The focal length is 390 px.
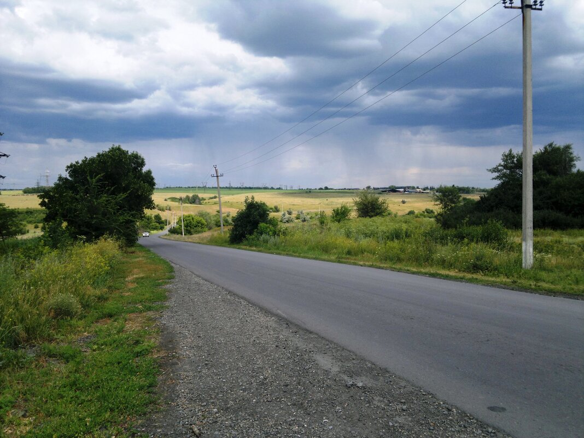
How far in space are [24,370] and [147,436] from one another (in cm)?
266

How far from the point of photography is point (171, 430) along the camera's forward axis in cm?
360

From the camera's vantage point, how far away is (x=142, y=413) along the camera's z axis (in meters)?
3.92

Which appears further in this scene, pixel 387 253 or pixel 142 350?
pixel 387 253

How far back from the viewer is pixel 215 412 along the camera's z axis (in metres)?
3.90

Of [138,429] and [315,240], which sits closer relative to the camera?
[138,429]

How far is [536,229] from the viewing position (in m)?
33.1

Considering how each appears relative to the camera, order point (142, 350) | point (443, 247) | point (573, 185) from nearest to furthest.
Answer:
1. point (142, 350)
2. point (443, 247)
3. point (573, 185)

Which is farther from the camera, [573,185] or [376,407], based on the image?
[573,185]

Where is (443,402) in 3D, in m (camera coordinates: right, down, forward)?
(1.53, 1.85, 3.97)

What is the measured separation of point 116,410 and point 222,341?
94.9 inches

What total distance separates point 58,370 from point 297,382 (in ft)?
10.3

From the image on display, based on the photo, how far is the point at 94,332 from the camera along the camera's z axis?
23.0 feet

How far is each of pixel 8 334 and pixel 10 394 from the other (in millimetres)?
2113

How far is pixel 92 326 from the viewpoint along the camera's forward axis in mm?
7441

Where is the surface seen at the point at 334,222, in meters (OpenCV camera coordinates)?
(5.20, 0.40, 48.19)

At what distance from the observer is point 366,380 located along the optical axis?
455 centimetres

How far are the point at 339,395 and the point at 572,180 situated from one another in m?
42.4

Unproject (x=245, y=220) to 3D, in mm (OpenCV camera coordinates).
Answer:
(-4538, 161, 38531)

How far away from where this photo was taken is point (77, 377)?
4.78 metres

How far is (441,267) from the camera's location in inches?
554

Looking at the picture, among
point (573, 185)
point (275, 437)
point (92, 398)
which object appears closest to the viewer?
point (275, 437)

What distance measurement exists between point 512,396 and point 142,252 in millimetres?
30034
